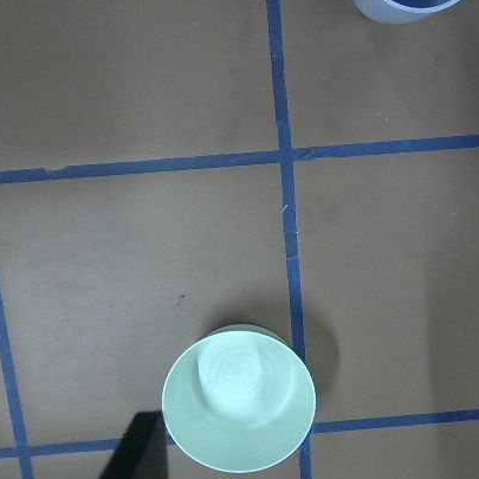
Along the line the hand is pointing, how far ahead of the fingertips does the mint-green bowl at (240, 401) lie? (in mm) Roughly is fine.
about 298 mm
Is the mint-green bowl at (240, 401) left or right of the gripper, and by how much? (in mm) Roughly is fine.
54 mm to the left
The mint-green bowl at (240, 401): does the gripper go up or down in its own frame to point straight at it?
down
